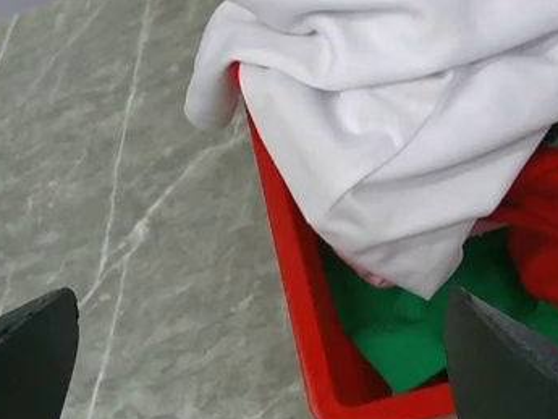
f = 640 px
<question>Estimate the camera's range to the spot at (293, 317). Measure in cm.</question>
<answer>32.8</answer>
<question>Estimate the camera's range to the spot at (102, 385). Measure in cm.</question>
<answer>42.2</answer>
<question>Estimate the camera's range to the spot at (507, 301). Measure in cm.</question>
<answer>34.9</answer>
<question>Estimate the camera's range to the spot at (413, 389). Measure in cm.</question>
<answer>31.3</answer>
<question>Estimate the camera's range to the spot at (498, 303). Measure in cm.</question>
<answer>35.0</answer>
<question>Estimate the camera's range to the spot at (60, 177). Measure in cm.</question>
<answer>51.1</answer>
